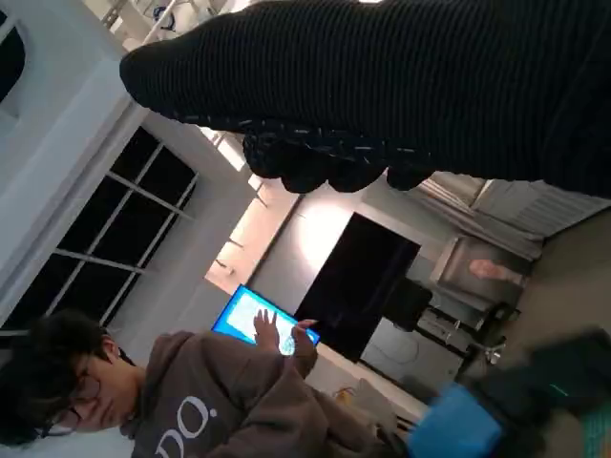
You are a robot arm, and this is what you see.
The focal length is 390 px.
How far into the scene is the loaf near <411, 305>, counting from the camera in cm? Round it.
not in frame

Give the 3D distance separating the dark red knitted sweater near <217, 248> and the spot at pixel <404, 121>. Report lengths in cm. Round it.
not in this picture

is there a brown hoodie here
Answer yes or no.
yes

